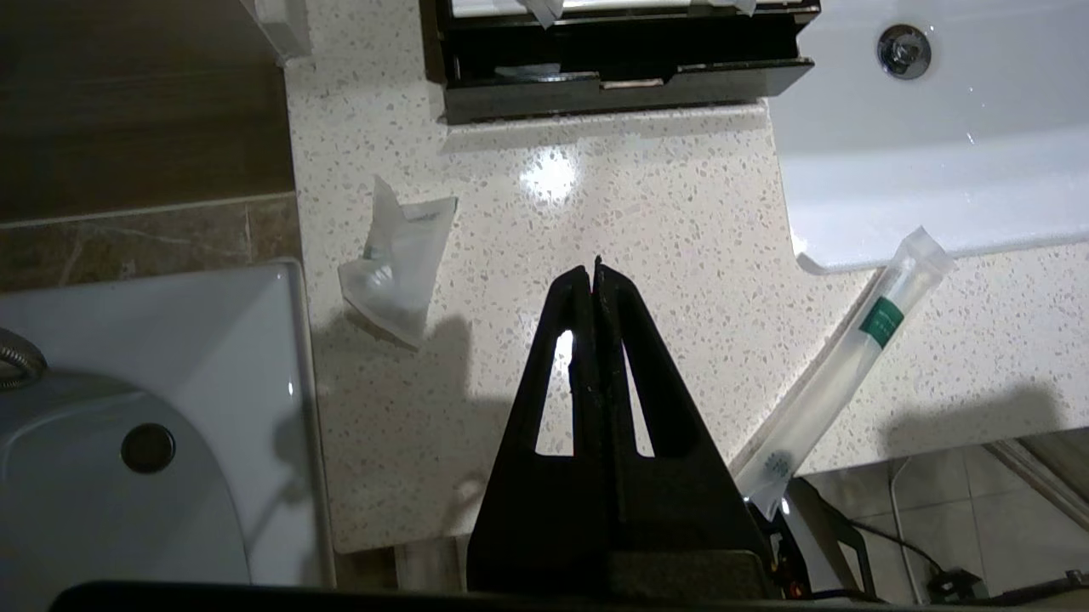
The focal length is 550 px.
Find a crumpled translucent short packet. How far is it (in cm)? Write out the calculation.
Pixel: (399, 258)
Edges: (375, 325), (407, 204)
Apparent size = sqrt((407 - 375)**2 + (325 - 204)**2) = 125 px
Physical size ~ 7.3 cm
Depth = focal length * physical size / apparent size = 550 * 7.3 / 125 = 32.1 cm
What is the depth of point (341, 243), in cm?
33.8
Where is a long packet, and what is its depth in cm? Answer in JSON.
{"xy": [838, 366], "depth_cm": 34.8}
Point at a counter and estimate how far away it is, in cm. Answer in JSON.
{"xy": [664, 222], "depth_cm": 36.0}
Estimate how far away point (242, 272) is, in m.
0.557
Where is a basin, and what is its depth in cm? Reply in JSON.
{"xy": [936, 161], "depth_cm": 53.6}
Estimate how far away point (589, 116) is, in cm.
36.1
